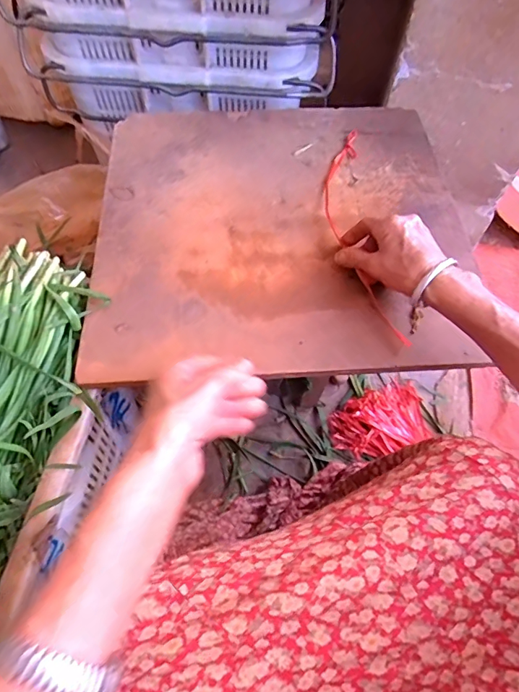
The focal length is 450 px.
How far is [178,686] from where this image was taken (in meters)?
0.26

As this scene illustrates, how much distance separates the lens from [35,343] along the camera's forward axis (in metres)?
0.44

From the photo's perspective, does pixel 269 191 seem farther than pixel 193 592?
Yes

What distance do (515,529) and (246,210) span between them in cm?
43.7

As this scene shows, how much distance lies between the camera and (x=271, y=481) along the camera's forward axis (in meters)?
0.76

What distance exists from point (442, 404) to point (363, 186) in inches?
18.75

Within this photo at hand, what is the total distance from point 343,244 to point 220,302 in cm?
16.0

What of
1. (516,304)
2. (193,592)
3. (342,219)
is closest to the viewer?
(193,592)

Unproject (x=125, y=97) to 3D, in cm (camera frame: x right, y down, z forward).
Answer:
(-25.5, -47.2, 85.8)

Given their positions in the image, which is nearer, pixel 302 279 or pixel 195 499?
pixel 302 279

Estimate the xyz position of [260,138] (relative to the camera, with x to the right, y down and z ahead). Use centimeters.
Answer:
(0.2, -30.4, 66.0)

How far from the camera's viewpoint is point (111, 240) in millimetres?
539

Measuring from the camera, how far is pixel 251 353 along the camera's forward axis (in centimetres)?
45.7

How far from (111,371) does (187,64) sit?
63.0 cm

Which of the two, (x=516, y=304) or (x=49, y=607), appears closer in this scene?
(x=49, y=607)

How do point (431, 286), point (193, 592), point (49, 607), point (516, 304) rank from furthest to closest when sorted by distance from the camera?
point (516, 304) > point (431, 286) > point (193, 592) > point (49, 607)

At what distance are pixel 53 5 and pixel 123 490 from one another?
819mm

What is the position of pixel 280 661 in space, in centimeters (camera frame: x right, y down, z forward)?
(1.3, 19.3, 27.6)

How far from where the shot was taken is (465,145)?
893mm

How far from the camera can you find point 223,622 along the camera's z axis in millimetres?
272

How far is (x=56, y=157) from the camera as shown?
4.059 ft

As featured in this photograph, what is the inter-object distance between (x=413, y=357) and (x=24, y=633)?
384mm

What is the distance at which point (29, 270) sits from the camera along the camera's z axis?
18.84 inches
